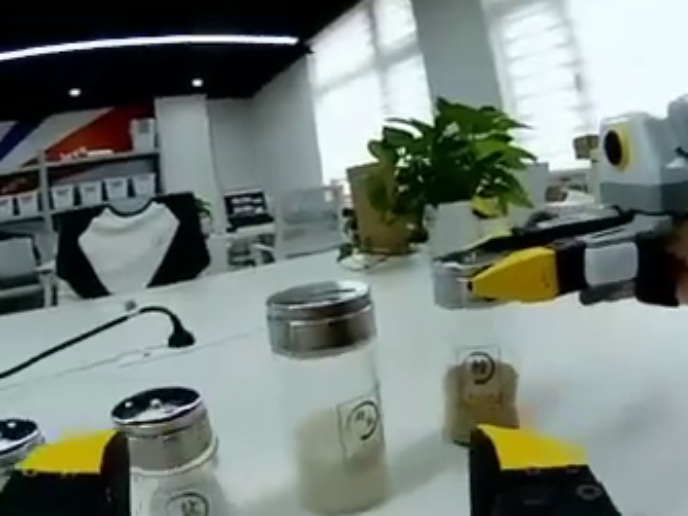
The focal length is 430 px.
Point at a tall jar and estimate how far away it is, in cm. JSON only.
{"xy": [319, 321], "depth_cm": 19.8}
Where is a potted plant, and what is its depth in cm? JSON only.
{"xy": [456, 167], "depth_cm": 87.9}
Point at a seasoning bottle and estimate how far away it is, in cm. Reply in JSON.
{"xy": [163, 422], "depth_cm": 16.4}
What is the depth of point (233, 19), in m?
4.060
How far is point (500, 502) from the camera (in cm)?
7.0
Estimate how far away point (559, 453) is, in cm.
8.3
